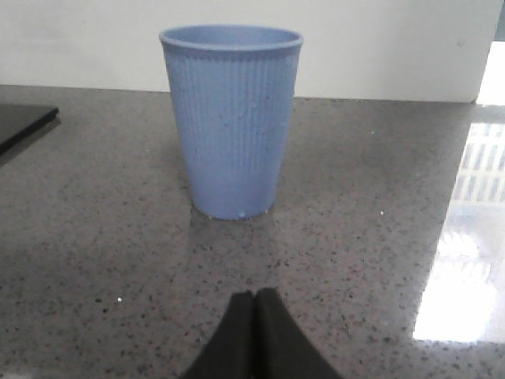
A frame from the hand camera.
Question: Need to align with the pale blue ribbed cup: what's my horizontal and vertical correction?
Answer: Left 1.1 cm, then up 3.0 cm.

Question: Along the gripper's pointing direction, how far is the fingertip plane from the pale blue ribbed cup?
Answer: 14.2 cm.

